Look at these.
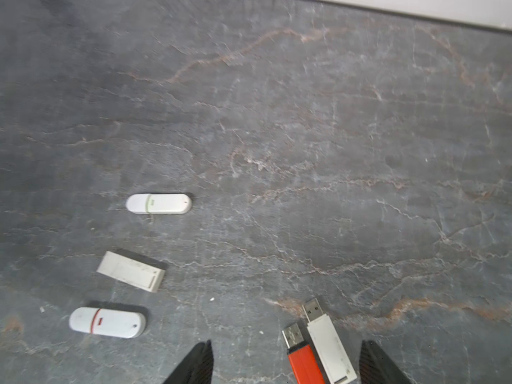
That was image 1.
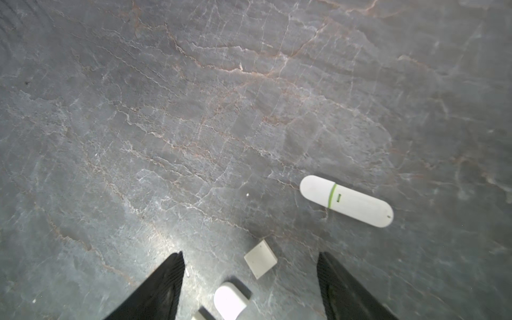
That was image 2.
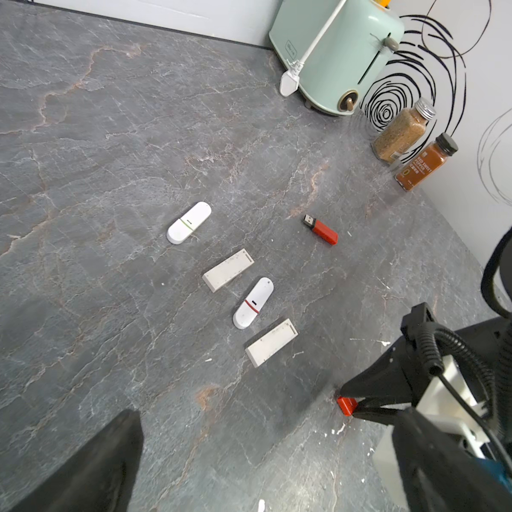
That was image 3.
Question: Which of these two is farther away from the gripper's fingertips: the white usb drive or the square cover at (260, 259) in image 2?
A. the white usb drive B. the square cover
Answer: A.

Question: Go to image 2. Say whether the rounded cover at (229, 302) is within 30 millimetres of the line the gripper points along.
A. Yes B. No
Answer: B.

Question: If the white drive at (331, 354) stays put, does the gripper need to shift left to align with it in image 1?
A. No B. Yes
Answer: A.

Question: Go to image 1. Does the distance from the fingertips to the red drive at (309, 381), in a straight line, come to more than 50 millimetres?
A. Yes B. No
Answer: A.

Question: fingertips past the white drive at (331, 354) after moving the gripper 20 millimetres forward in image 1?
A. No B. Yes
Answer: A.

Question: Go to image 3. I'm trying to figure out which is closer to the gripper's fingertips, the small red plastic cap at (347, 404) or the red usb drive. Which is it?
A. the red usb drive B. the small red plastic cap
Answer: B.

